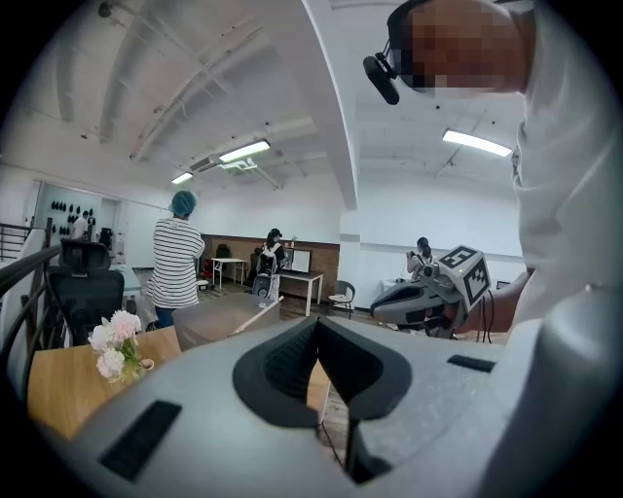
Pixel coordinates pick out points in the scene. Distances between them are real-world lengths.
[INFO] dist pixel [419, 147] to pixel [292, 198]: 2.96m
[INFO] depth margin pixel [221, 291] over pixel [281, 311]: 0.43m
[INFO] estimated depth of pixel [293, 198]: 3.54m
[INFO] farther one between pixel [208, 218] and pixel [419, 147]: pixel [208, 218]
